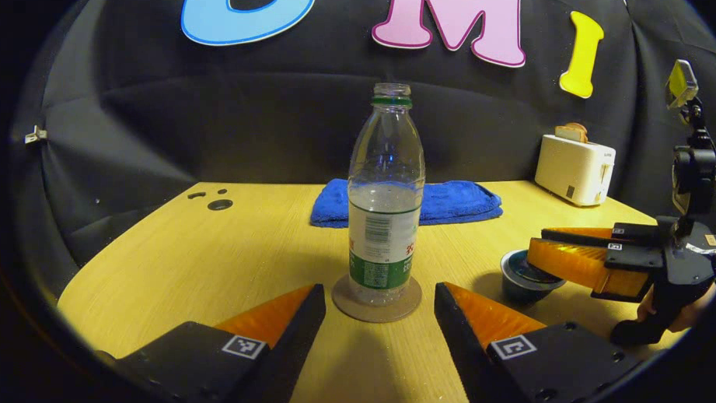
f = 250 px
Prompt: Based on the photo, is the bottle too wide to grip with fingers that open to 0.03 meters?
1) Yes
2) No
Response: 1

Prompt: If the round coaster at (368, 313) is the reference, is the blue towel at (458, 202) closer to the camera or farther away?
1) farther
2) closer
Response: 1

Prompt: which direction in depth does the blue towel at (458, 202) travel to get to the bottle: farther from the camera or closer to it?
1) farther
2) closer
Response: 2

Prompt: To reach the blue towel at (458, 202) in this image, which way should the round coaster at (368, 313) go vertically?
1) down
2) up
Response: 2

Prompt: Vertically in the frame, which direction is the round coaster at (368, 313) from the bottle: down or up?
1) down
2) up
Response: 1

